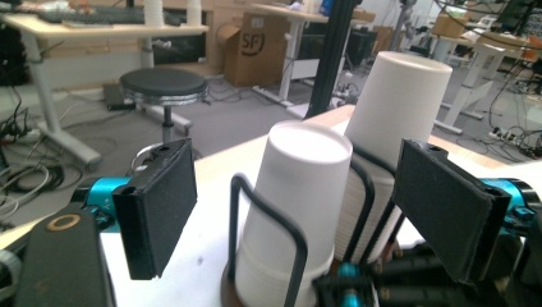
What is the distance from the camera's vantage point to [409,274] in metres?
0.19

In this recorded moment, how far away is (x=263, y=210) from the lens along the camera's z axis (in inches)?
5.93

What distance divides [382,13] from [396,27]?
425 millimetres

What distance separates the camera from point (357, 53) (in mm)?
3742

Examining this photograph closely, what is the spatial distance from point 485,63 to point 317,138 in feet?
8.84

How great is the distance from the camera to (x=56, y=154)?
4.582ft

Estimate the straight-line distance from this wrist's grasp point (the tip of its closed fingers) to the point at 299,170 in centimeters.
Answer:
4.3

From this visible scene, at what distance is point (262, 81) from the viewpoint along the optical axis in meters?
2.76

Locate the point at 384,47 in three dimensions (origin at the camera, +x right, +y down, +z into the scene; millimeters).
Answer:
(1710, -1597, 4184)

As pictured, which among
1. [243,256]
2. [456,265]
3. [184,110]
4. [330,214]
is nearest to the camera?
[456,265]

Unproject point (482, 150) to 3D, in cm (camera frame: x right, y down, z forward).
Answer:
(170.1, -2.5, 221.5)

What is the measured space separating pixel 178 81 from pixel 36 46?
0.77m

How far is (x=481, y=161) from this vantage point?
55.1cm

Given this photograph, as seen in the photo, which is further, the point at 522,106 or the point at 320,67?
the point at 522,106

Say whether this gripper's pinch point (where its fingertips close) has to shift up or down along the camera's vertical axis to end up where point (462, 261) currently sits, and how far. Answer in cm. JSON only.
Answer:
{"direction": "down", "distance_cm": 2.1}

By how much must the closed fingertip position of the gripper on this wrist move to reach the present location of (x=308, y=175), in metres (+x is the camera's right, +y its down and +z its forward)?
(0.012, 0.005, 0.043)

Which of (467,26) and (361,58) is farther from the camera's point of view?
(361,58)

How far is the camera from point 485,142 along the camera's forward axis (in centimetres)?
235.1

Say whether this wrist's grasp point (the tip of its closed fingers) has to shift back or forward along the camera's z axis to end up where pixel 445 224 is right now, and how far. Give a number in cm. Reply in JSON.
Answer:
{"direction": "back", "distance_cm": 3.5}

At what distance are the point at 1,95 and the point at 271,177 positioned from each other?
8.090ft

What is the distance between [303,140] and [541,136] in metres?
3.21

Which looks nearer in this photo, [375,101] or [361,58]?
[375,101]

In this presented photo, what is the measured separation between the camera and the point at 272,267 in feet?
0.63

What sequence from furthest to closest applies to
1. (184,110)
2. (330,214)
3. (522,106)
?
(522,106), (184,110), (330,214)

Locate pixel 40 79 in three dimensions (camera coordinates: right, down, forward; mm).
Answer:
(-1098, -349, 1308)

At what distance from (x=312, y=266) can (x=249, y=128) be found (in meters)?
1.78

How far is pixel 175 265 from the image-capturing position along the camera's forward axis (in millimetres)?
257
